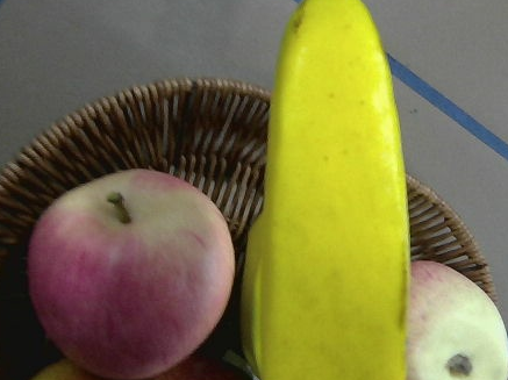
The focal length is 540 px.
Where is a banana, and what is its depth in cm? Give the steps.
Pixel: (326, 277)
Endpoints: (264, 206), (406, 206)
Span in the image = 406 − 264 = 142 px
Actual span ≈ 3.0 cm
Distance from the camera = focal length × actual span ÷ span in the image = 540 × 3.0 ÷ 142 = 11.4 cm
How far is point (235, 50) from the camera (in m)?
0.306
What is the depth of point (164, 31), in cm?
28.8
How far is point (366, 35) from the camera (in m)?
0.131
